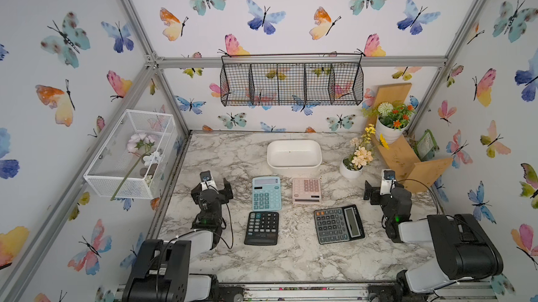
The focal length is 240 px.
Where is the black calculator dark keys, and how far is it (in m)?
(261, 228), 0.884 m
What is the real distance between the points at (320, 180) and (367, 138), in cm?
27.1
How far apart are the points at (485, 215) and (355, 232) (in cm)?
43.1
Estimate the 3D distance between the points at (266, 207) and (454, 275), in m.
0.642
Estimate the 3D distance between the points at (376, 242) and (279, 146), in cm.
56.2
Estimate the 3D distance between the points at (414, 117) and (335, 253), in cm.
79.4
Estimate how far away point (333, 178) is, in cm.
105.6
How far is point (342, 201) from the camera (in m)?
0.980
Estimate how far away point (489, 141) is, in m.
0.776
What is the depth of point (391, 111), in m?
1.002
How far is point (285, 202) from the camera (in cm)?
97.9
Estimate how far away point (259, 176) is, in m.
1.058
